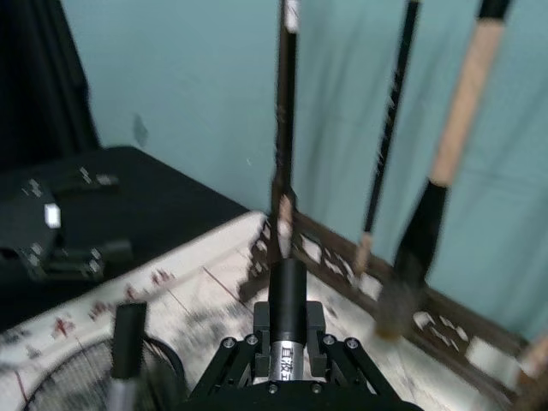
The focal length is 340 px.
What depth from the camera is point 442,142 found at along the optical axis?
7.18 inches

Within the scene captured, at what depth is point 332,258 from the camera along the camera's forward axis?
314 mm

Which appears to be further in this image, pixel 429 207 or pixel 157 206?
pixel 157 206

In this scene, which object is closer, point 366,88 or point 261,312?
point 261,312

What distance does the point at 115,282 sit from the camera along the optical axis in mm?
395

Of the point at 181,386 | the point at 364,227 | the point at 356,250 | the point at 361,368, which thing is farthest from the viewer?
the point at 356,250

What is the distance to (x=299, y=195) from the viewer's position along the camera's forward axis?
460 mm

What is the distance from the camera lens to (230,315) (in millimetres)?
356

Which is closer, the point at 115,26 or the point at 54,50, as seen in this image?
the point at 115,26

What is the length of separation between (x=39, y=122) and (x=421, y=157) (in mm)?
883

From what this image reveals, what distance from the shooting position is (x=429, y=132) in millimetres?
314

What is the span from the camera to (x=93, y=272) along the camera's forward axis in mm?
268

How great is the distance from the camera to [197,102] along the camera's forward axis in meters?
0.542

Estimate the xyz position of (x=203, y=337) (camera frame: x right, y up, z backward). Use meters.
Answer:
(-0.068, -0.130, -0.332)

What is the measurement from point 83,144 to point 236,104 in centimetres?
59.1

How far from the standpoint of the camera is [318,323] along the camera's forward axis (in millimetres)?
153

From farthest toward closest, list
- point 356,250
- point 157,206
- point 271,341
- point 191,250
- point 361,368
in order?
1. point 157,206
2. point 191,250
3. point 356,250
4. point 271,341
5. point 361,368

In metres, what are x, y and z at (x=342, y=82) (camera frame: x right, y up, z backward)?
(0.074, 0.131, -0.356)

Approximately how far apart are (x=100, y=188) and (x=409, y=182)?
30.6 centimetres

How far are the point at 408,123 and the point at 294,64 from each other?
0.142 metres

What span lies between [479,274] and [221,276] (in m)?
0.277

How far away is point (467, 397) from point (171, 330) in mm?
275

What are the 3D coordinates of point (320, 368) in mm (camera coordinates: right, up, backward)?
(21, -69, -143)
